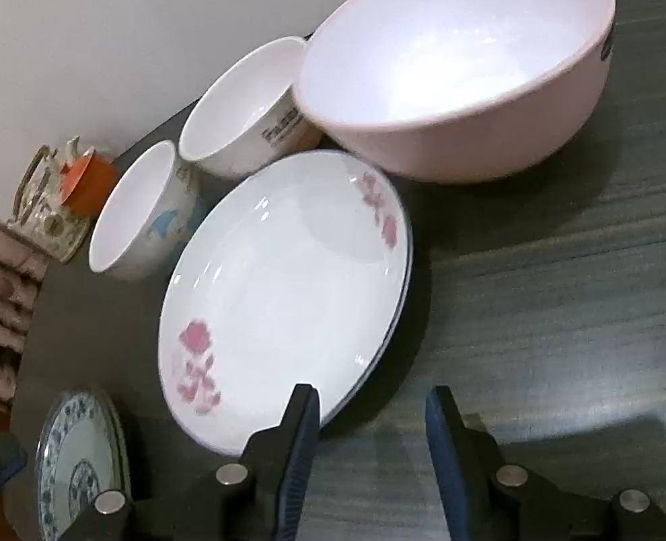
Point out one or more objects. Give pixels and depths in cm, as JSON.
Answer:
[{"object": "rose plate", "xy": [284, 292], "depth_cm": 21.7}]

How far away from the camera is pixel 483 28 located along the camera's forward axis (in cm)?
17.1

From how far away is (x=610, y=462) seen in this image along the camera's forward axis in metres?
0.11

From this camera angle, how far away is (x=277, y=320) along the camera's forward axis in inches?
8.35

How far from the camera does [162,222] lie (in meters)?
0.24

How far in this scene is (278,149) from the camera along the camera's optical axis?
0.23 meters

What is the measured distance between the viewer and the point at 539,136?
0.386ft

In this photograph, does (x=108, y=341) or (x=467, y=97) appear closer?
(x=467, y=97)

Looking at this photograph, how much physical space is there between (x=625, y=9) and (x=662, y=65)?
0.06 metres

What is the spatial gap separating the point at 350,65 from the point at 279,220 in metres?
0.09

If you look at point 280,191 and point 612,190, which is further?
point 280,191

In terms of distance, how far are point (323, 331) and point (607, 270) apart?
0.13 m

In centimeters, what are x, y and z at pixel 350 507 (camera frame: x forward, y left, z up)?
(15.4, -0.5, -10.1)

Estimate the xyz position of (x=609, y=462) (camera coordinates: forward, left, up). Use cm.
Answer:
(10.7, -9.4, -6.7)

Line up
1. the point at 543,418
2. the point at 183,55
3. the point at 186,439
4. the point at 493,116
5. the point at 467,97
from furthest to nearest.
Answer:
the point at 183,55 > the point at 186,439 > the point at 467,97 > the point at 543,418 > the point at 493,116

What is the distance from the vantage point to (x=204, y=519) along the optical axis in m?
0.06

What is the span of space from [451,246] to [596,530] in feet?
0.45

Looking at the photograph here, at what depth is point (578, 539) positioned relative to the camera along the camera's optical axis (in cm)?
5.5
